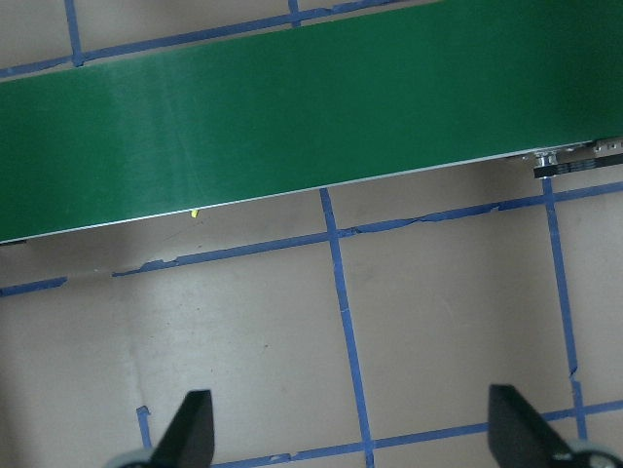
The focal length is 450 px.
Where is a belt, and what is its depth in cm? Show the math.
Location: (293, 117)
Edges: (295, 29), (322, 185)
Size in pixels = √((322 − 295)² + (185 − 29)²) = 158 px
Real size ≈ 14.6 cm
Distance = focal length × real size / size in pixels = 450 × 14.6 / 158 = 41.6 cm
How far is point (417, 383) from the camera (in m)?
0.503
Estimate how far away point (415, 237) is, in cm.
49.5
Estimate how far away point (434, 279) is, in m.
0.497
